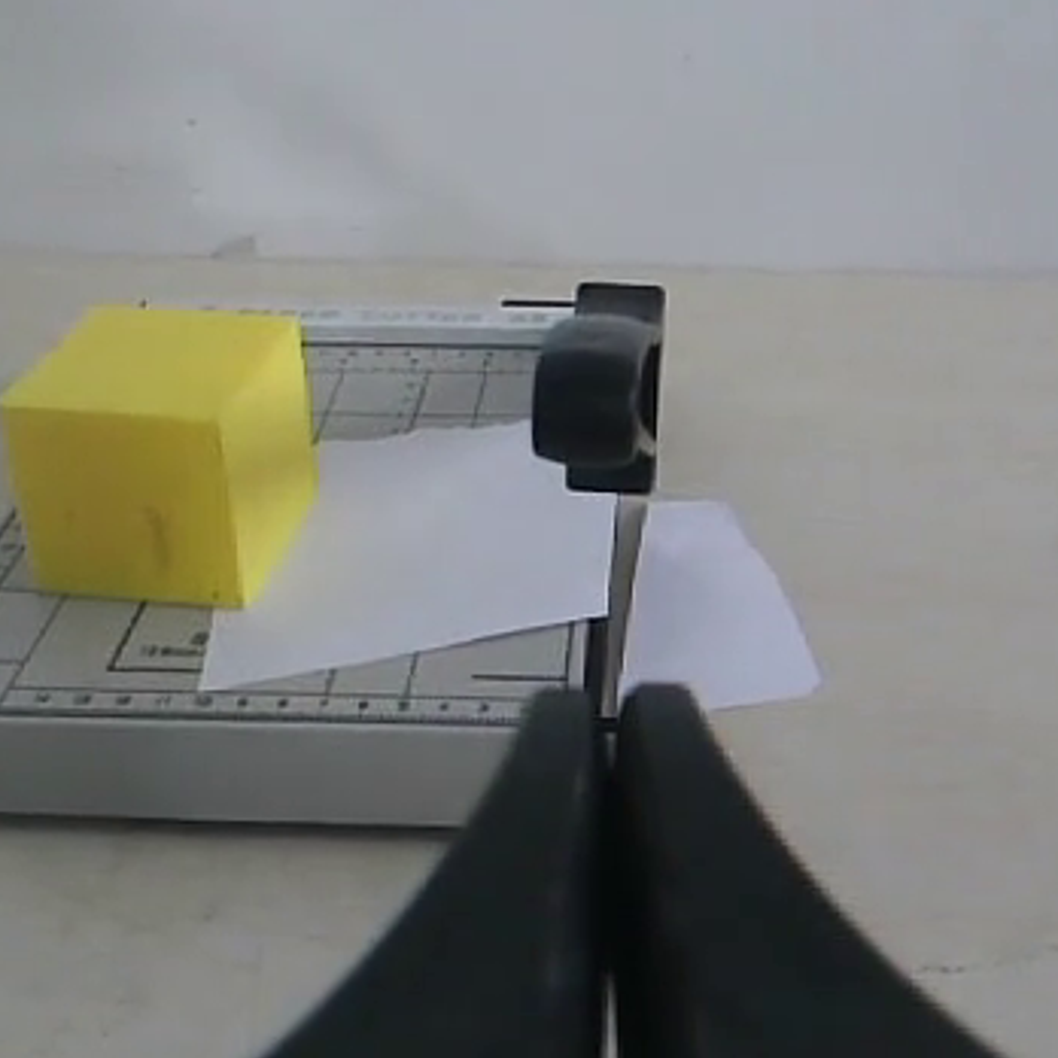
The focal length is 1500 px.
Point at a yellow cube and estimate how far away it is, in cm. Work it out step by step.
Pixel: (162, 433)
Edges: (8, 449), (315, 463)
Apparent span = √((315 - 8)² + (463 - 449)²) = 307 px
Real span ≈ 8.6 cm
Distance from the camera = focal length · real span / apparent span = 1500 · 8.6 / 307 = 42.0 cm
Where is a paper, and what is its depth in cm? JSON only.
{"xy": [445, 539], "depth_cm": 44.0}
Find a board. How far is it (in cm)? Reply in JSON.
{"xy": [31, 700], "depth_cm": 38.1}
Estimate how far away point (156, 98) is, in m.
0.679
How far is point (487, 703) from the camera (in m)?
0.377
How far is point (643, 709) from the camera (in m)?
0.111
